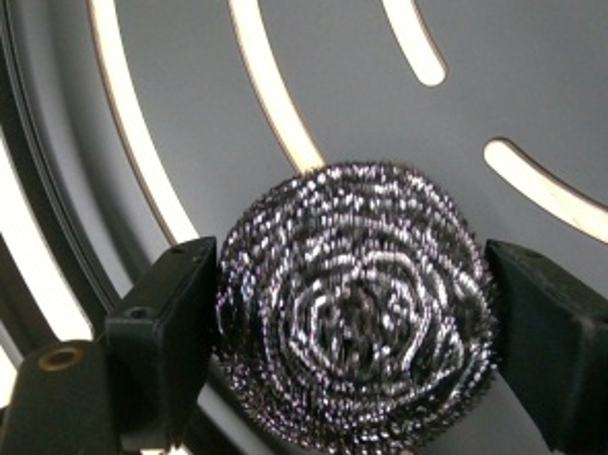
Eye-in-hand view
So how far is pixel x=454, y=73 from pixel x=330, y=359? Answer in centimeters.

9 cm

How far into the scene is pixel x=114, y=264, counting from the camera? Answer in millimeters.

128 mm

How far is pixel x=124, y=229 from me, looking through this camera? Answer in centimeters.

13 cm

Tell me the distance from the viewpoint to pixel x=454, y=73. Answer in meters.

0.12 m

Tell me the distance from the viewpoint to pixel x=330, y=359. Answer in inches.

3 in

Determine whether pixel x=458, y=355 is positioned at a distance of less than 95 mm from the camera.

Yes

